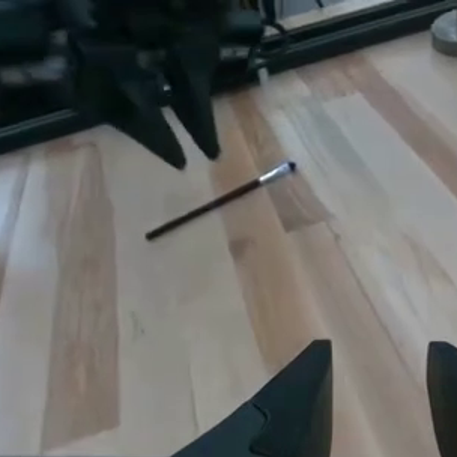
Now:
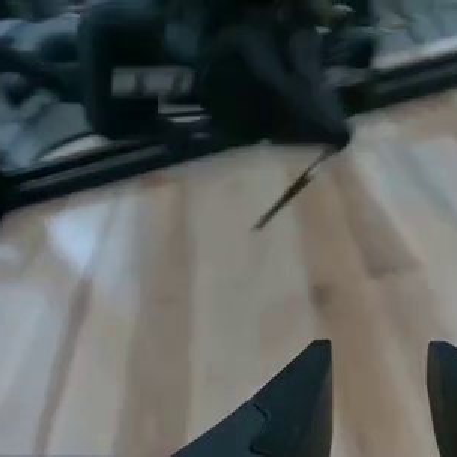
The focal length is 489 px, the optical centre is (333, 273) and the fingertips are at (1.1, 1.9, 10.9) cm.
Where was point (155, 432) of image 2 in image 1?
[86, 398]
